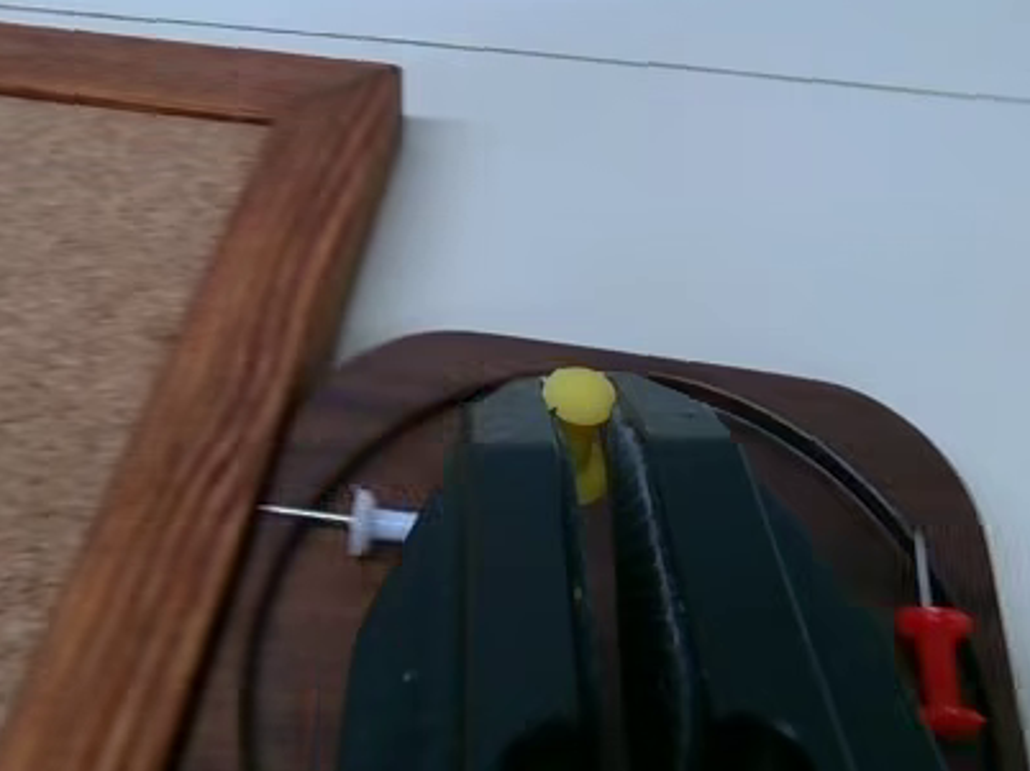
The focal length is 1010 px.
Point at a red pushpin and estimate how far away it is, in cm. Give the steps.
Location: (936, 628)
Endpoints: (915, 555), (966, 738)
Size in pixels = √((966 - 915)² + (738 - 555)²) = 190 px
Actual size ≈ 2.3 cm
Depth = focal length × actual size / size in pixels = 1010 × 2.3 / 190 = 12.2 cm
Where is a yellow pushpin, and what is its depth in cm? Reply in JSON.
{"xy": [577, 395], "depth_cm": 9.4}
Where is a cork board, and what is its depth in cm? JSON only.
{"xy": [8, 280], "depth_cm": 14.5}
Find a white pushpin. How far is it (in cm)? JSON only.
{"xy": [372, 523], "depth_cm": 12.2}
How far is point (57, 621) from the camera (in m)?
0.111
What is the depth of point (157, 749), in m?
0.103
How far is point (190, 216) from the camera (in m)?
0.155
